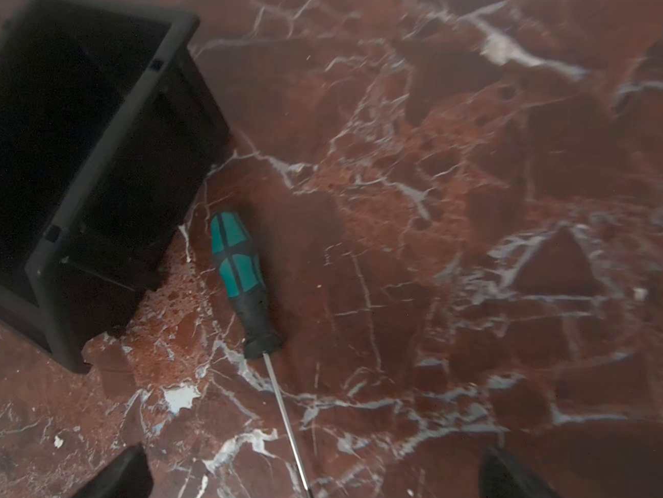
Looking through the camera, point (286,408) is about 0.184 m away.
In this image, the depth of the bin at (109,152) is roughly 0.154 m.
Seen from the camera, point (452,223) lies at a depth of 0.209 m.
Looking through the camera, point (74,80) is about 0.230 m away.
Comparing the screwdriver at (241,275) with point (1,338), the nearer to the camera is the screwdriver at (241,275).
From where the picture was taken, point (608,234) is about 0.197 m away.
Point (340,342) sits 0.193 m from the camera.
